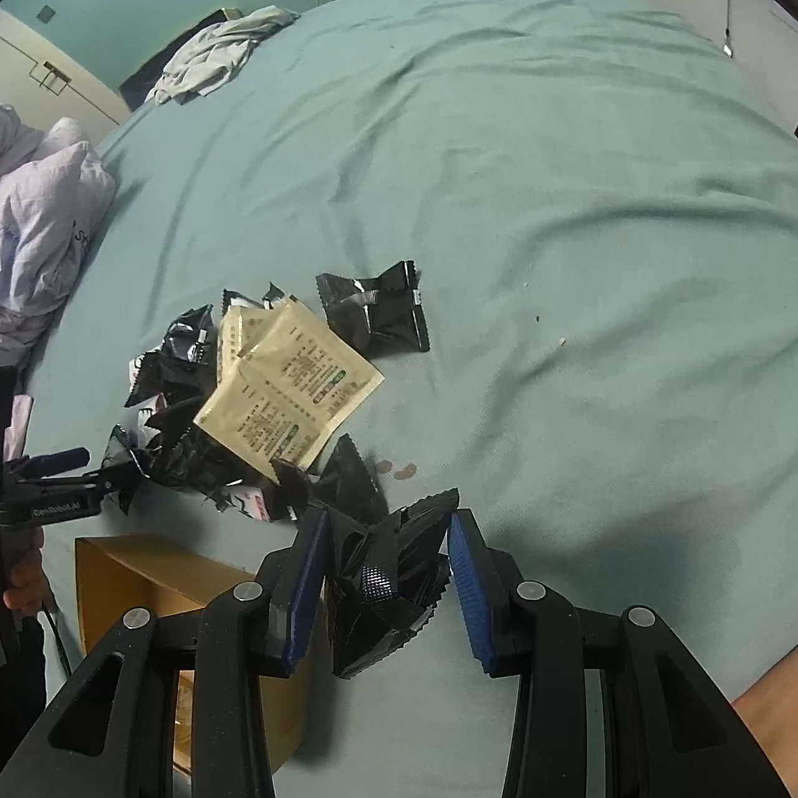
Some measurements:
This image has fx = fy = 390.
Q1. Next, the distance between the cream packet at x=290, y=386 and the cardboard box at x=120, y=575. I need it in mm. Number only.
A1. 212

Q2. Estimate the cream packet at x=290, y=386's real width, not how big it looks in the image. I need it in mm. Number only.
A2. 88

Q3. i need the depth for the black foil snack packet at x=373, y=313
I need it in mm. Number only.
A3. 210

